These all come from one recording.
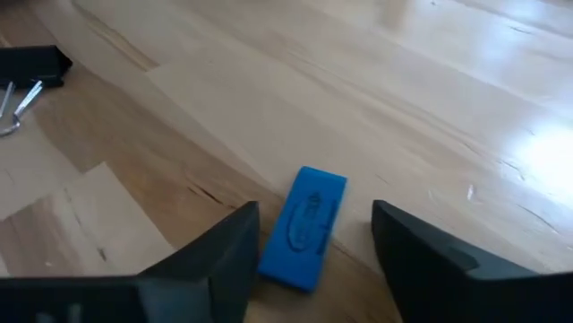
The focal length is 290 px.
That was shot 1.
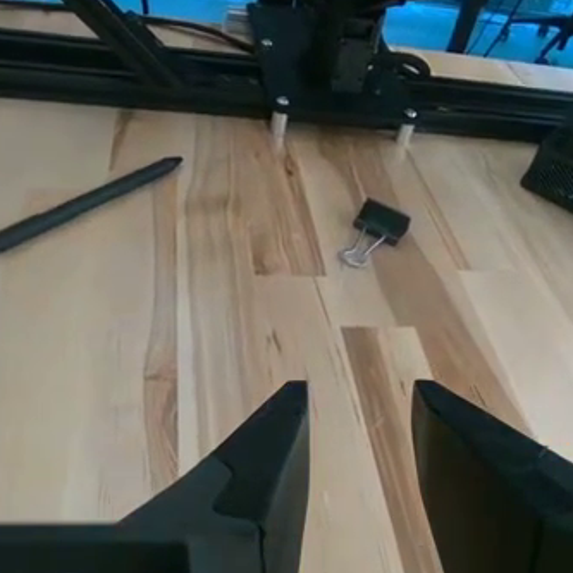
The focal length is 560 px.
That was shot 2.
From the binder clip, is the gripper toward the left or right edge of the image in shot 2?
left
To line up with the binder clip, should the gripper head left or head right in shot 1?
left
